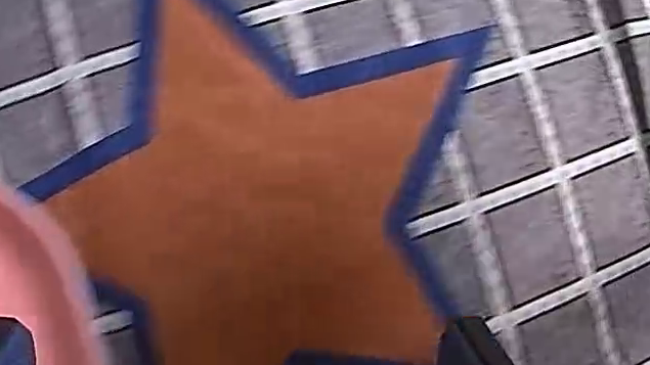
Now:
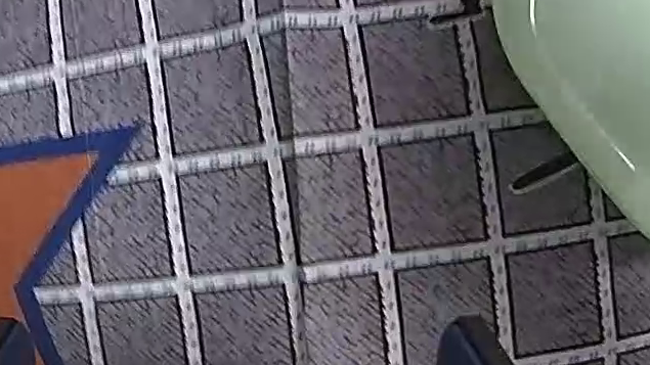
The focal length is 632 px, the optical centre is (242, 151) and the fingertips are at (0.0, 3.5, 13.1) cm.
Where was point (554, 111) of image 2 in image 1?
out of view
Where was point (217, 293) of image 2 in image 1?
[589, 174]
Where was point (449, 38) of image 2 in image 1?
out of view
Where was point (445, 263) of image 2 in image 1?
out of view
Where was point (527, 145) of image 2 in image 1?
out of view
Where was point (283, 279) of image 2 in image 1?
[633, 148]
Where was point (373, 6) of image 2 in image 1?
out of view
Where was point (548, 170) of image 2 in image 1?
out of view
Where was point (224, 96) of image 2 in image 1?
out of view
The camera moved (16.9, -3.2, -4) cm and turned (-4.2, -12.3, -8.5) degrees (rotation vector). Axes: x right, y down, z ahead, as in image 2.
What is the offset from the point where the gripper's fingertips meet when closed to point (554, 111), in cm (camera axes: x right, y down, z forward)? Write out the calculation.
Same point in image 1: out of view, so can't triangulate
Estimated depth ≈ 19.0 cm
Right of the camera ≈ 10.3 cm
Down from the camera ≈ -1.3 cm
Offset = (right, down, depth) − fingertips = (10.3, -1.3, 19.0) − (0.0, 3.5, 13.1) = (10.3, -4.8, 5.9) cm
Between the fingers? no
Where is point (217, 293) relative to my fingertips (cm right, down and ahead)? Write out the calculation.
Same point in image 1: (589, 174)
Lens distortion: too large to triangulate
Estimated depth ≈ 21.0 cm
Right of the camera = (x − centre x) × depth / focal length = (217 − 242) × 21.0 / 632 = -0.8 cm
Down from the camera = (y − centre y) × depth / focal length = (293 − 151) × 21.0 / 632 = 4.7 cm
Offset = (right, down, depth) − fingertips = (-0.8, 4.7, 21.0) − (0.0, 3.5, 13.1) = (-0.8, 1.2, 7.9) cm
Between the fingers? no
